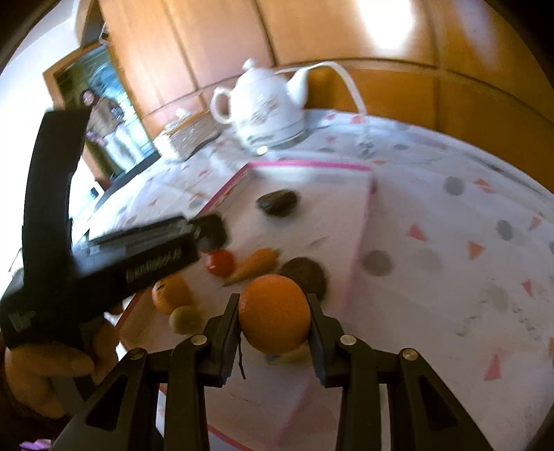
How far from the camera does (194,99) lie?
646 mm

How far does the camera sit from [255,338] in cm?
8.9

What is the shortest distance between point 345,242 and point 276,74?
0.347 m

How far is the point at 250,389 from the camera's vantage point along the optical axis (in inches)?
5.13

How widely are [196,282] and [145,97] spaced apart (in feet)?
4.068

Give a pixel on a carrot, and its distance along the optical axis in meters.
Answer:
(253, 265), 0.190 meters

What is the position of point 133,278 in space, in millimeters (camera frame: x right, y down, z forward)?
(-59, 16, 76)

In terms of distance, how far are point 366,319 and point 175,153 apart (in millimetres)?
571

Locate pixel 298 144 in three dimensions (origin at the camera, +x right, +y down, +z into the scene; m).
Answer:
(0.051, -0.188, 0.380)

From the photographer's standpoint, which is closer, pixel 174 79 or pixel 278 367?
pixel 278 367

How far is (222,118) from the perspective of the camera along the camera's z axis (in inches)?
16.37

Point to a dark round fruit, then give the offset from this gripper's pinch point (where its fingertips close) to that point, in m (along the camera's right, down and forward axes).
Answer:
(305, 276), offset (0.024, -0.010, 0.031)

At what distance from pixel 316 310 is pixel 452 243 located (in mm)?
187

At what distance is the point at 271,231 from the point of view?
0.234 m

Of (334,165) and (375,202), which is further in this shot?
(334,165)

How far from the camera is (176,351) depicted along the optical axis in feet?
0.215

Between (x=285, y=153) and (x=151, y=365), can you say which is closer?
(x=151, y=365)

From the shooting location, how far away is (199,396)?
0.165 ft

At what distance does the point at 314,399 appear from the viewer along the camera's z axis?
118 mm
